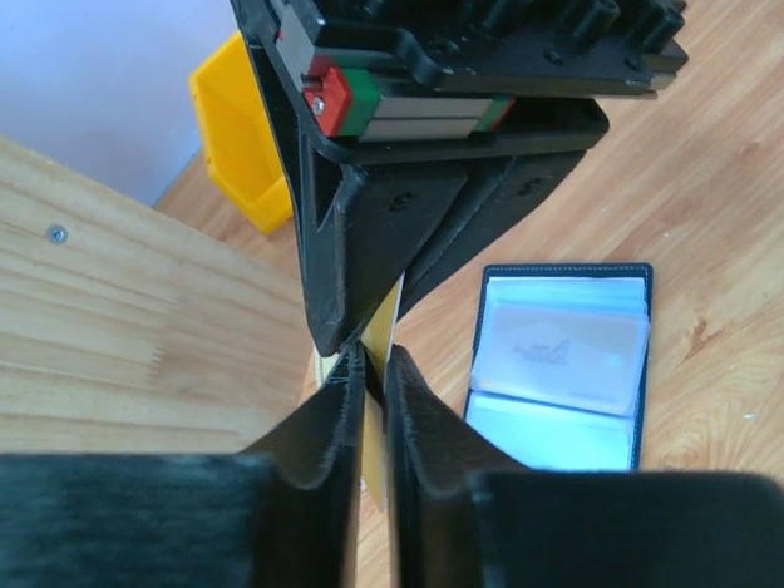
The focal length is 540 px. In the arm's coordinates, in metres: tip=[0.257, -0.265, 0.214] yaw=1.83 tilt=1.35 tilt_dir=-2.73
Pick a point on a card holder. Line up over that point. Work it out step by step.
Card holder: at (553, 405)
Where the gripper would land: (376, 356)
Error right in the image ~ -0.007 m, ignoring height (the point only appears right of the landing spot because of the viewpoint)
Error up in the image ~ 0.021 m, ignoring height (the point only appears below the landing spot because of the viewpoint)
Image right, in the arm's axes = (cos(yaw), sin(yaw)) = (cos(1.83), sin(1.83)) = (-0.256, 0.967)
Image up, in the arm's axes = (-sin(yaw), cos(yaw)) = (-0.967, -0.256)
Move = error right * image right + error up * image up = -0.007 * (-0.256, 0.967) + 0.021 * (-0.967, -0.256) = (-0.019, -0.012) m
New position = tip + move = (0.257, -0.265) + (-0.019, -0.012) = (0.238, -0.277) m
Distance to move = sqrt((-0.019)**2 + (-0.012)**2) = 0.022 m
Already lined up (within 0.02 m)? 0.022 >= 0.02, so no
